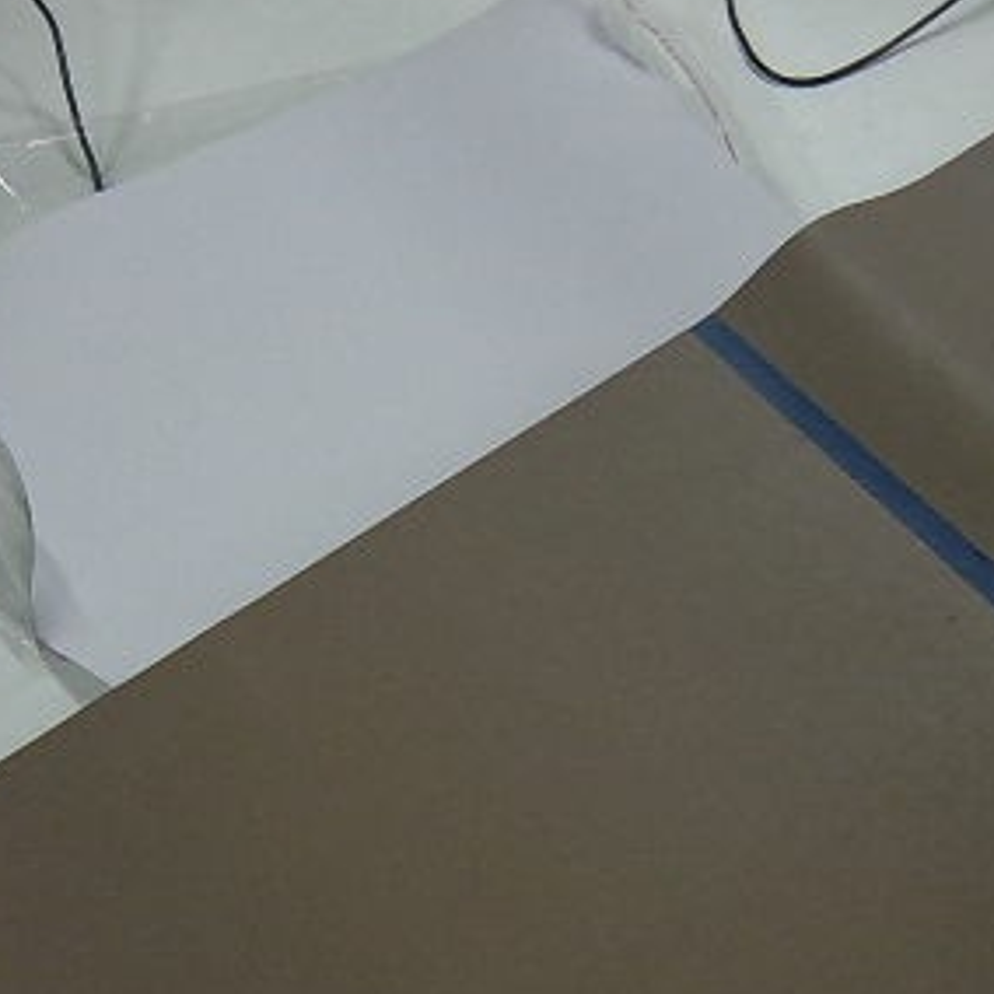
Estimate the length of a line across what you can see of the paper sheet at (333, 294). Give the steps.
Physical size ≈ 33.6 cm
Edge pixels: (26, 487), (670, 84)
Size in the image = √((670 - 26)² + (487 - 84)²) = 760 px
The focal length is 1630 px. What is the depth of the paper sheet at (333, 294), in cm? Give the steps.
Distance from the camera = focal length × physical size / size in the image = 1630 × 33.6 / 760 = 72.1 cm
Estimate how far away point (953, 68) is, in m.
0.749
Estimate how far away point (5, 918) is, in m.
0.459
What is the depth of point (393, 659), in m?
0.489
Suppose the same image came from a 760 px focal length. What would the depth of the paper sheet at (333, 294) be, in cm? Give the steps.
Distance from the camera = focal length × physical size / size in the image = 760 × 33.6 / 760 = 33.6 cm
